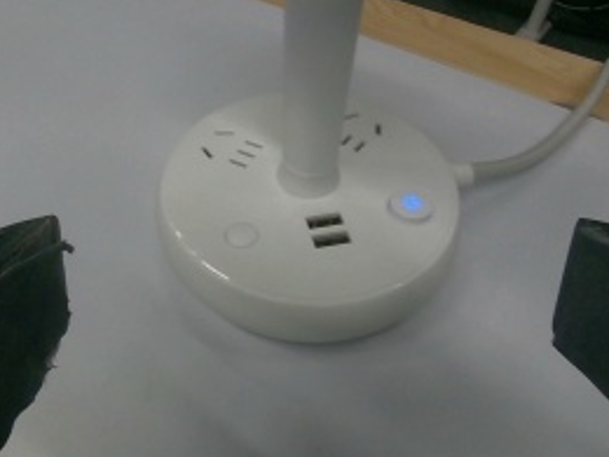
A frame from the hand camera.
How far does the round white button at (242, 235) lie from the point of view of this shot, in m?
0.179 meters
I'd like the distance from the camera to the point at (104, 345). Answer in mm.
179 millimeters
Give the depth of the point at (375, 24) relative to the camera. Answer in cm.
38.1 centimeters
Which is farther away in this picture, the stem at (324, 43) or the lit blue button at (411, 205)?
The lit blue button
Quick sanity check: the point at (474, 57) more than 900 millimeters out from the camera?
No
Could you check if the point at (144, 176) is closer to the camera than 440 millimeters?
Yes
